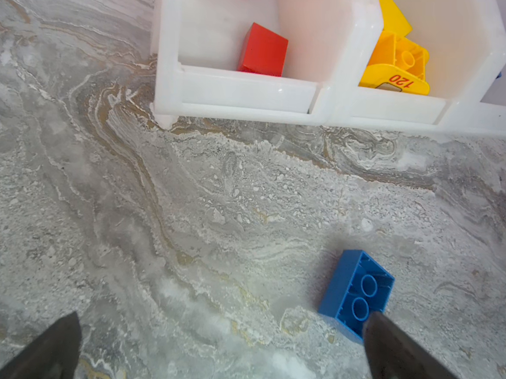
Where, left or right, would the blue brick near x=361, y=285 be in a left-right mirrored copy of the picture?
left
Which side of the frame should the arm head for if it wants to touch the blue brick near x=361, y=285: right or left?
right
